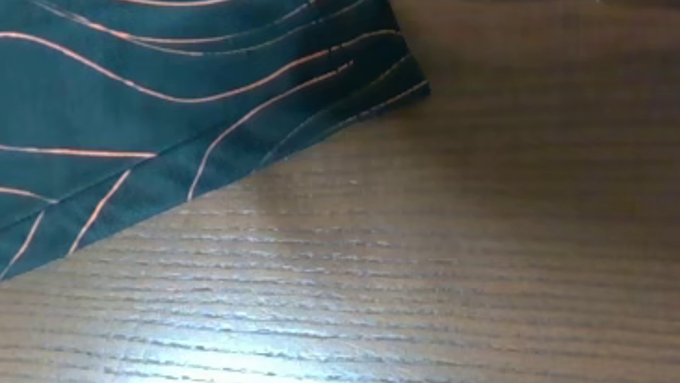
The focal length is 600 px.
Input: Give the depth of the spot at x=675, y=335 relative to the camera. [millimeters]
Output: 166 millimeters
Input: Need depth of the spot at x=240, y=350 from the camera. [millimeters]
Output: 175 millimeters
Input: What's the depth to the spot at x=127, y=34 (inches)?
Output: 7.0 inches
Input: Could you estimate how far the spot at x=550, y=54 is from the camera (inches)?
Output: 6.7 inches
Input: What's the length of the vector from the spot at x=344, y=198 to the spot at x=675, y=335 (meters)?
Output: 0.092 meters
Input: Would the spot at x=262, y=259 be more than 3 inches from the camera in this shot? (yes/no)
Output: yes
